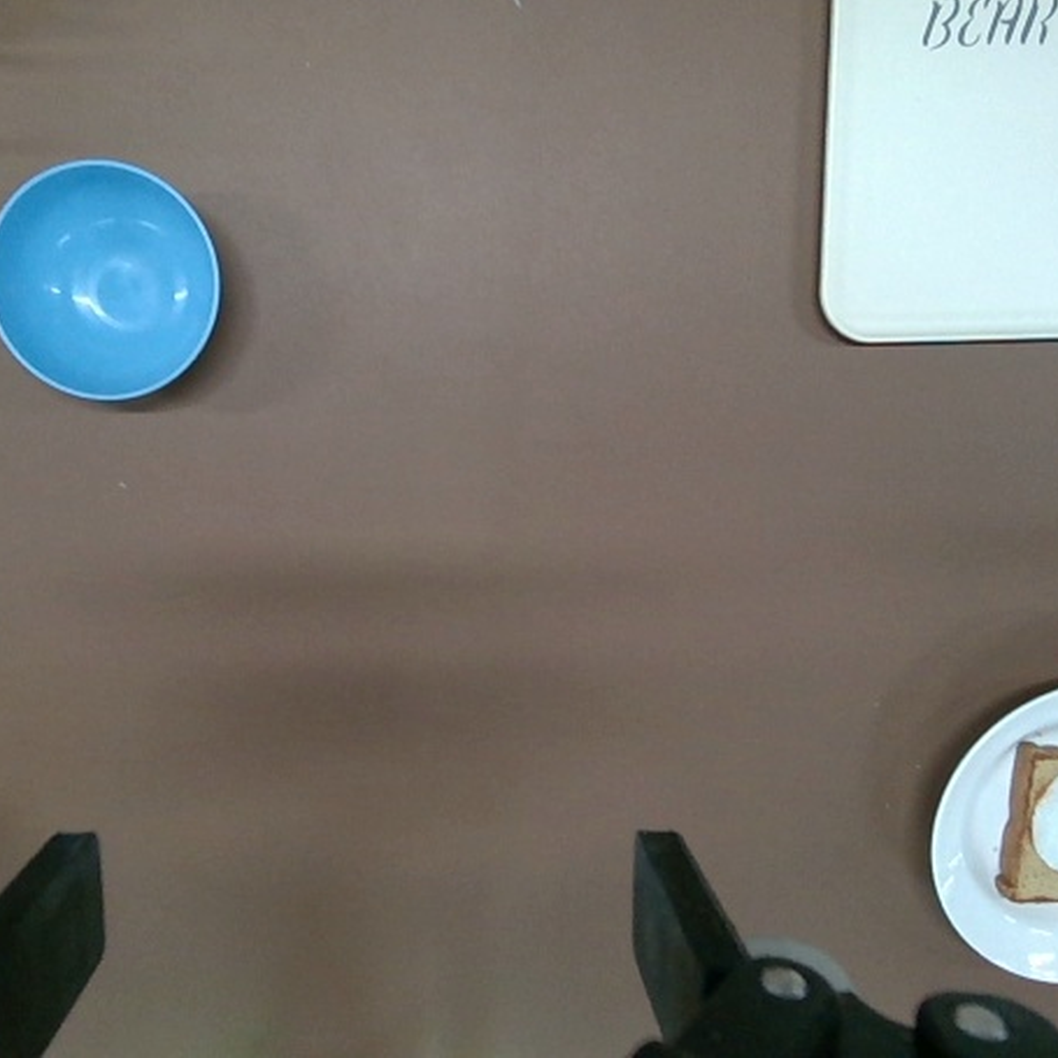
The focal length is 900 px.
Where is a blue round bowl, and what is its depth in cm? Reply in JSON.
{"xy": [98, 266], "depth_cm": 55.3}
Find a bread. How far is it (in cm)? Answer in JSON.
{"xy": [1028, 882], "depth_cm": 60.2}
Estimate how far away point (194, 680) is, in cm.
60.5
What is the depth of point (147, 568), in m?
0.59
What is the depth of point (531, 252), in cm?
56.6
